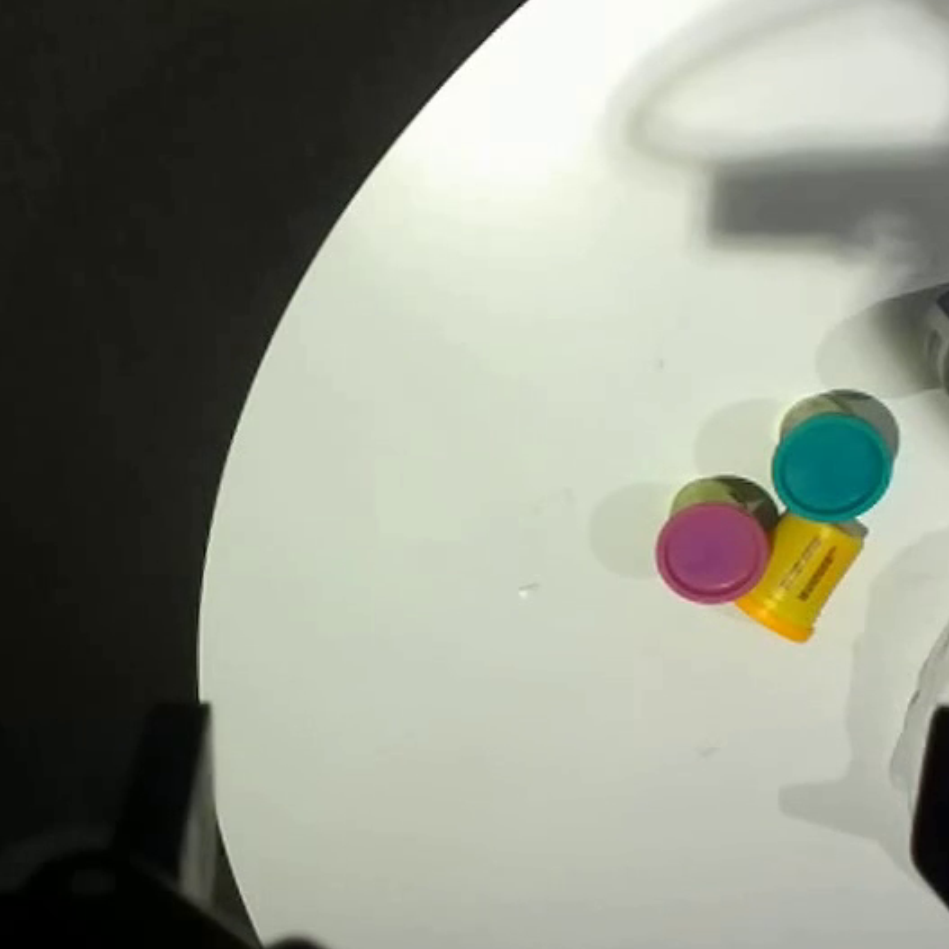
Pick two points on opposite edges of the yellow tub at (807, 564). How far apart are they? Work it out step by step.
Real size ≈ 5.8 cm
Edge pixels: (769, 630), (826, 522)
Apparent size = sqrt((826 - 769)^2 + (630 - 522)^2) = 122 px
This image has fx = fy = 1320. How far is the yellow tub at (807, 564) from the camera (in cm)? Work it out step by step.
Depth = focal length * real size / apparent size = 1320 * 5.8 / 122 = 62.8 cm
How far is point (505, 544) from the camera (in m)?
0.707
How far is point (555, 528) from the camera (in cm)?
69.6
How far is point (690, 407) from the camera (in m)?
0.653
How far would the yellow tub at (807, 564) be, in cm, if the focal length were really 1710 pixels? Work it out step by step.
Depth = focal length * real size / apparent size = 1710 * 5.8 / 122 = 81.3 cm
